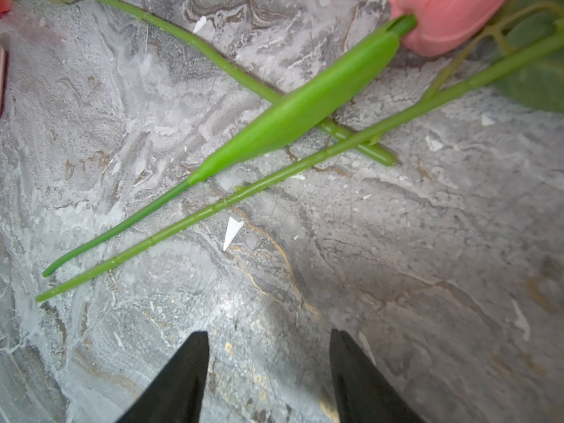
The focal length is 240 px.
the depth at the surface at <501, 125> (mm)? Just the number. 99
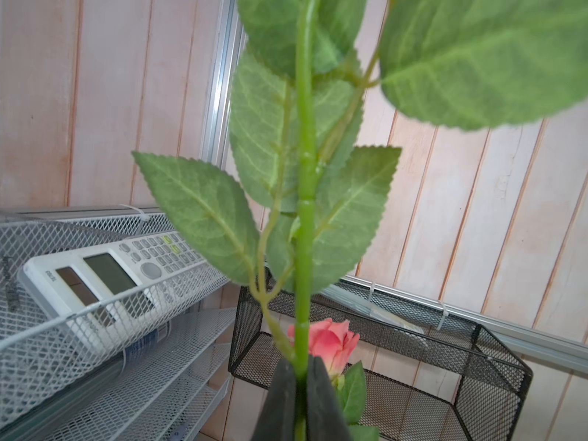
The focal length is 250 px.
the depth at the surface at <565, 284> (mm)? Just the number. 357
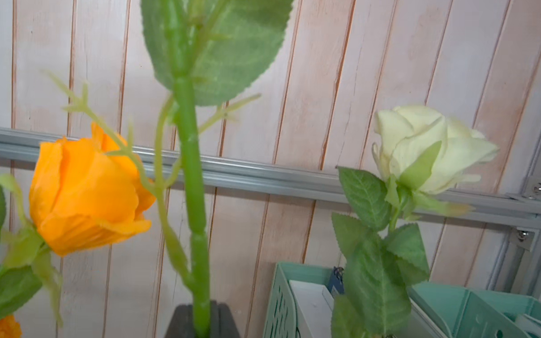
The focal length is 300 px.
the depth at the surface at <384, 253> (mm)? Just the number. 229
